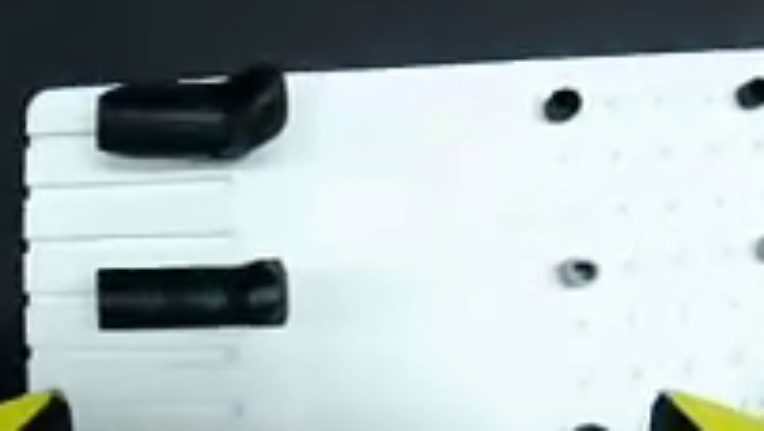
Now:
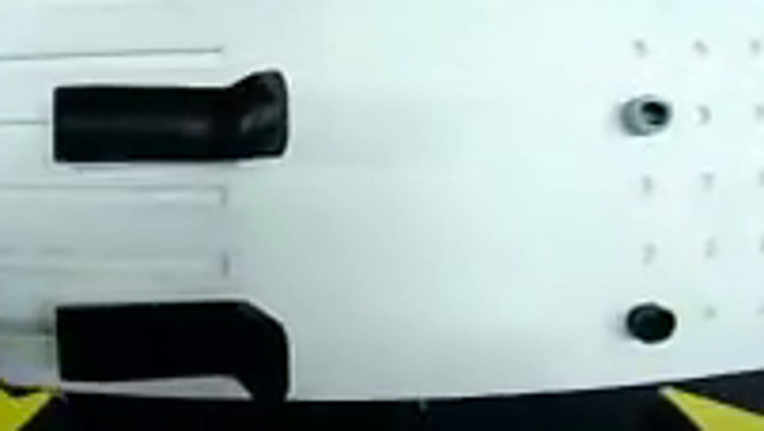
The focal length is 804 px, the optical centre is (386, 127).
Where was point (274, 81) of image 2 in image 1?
[275, 267]
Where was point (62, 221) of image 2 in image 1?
[103, 377]
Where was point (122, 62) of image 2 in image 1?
[148, 244]
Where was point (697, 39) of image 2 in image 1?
[621, 204]
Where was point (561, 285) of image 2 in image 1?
[514, 413]
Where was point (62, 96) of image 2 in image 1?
[103, 277]
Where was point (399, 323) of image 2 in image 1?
out of view
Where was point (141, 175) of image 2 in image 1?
[168, 339]
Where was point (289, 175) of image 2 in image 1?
[289, 338]
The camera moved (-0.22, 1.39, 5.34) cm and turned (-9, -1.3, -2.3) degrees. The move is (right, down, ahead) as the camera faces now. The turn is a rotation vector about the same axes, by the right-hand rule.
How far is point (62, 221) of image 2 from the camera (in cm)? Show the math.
In image 1: (103, 377)
Lens distortion: too large to triangulate
Estimated depth: about 22.1 cm
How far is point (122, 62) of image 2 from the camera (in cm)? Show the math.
In image 1: (148, 244)
Lens distortion: too large to triangulate
Estimated depth: about 22.6 cm
